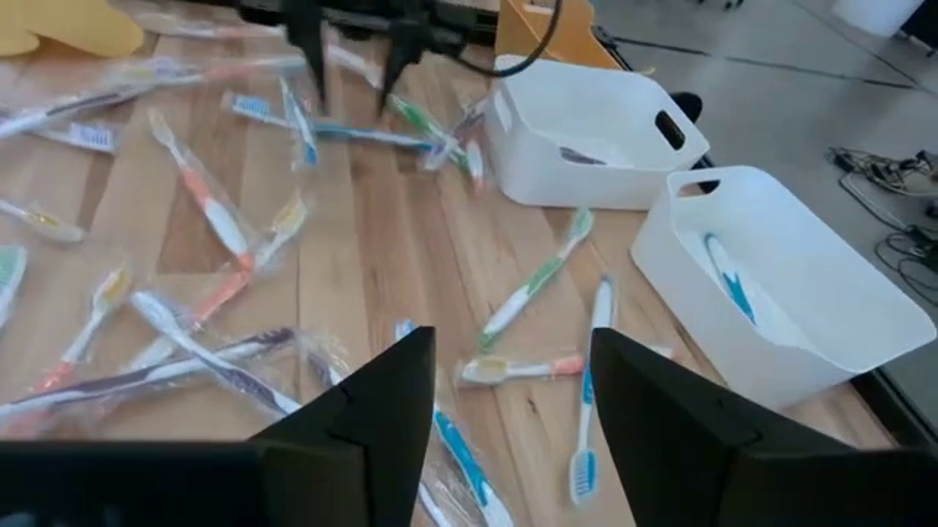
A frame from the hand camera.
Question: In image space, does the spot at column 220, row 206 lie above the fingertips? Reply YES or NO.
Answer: YES.

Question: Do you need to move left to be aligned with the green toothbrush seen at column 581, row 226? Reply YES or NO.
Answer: NO

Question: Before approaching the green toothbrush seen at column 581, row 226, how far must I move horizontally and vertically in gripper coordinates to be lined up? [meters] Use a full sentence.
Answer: The alignment correction needed for the green toothbrush seen at column 581, row 226 in the end effector's frame is 0.090 m right and 0.062 m down.

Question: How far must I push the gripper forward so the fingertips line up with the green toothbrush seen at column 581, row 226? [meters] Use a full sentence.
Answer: The forward offset of the green toothbrush seen at column 581, row 226 from the gripper's fingertips along the tool axis is 0.323 m.

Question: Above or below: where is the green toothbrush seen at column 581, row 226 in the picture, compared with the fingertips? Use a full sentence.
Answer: The green toothbrush seen at column 581, row 226 appears above the fingertips in the picture.

